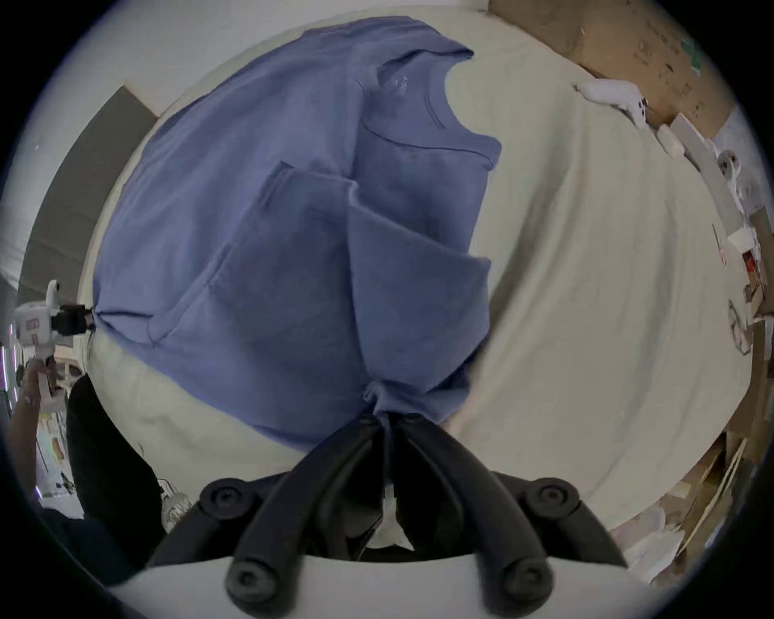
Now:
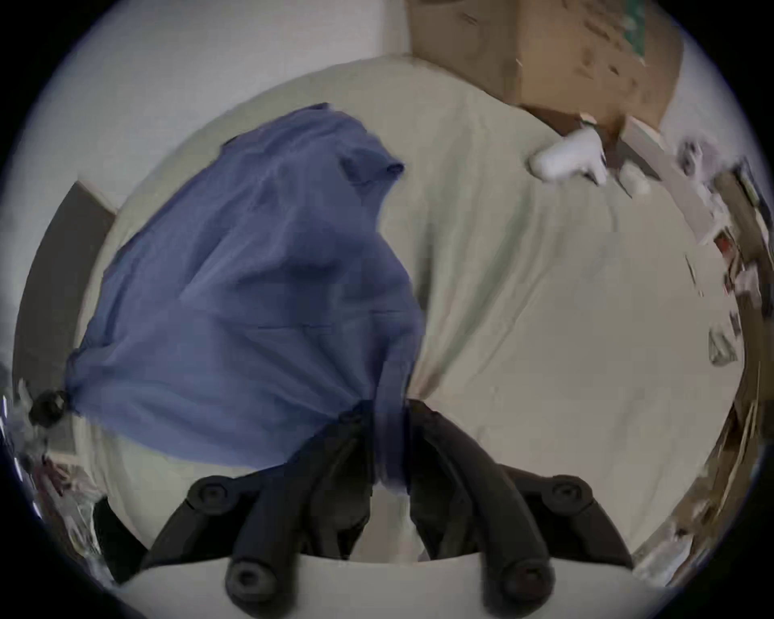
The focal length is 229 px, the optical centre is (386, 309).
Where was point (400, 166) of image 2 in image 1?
[466, 56]
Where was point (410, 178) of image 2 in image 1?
[473, 63]
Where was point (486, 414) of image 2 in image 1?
[537, 193]
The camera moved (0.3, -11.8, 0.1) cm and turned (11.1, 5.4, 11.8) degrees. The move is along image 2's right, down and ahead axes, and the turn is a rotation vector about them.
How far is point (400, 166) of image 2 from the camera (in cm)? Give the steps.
Match in image 1: (466, 56)
Lens distortion: too large to triangulate
Depth: about 18.5 cm
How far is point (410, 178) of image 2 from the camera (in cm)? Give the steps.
Match in image 1: (473, 63)
Lens distortion: too large to triangulate
Depth: about 18.1 cm
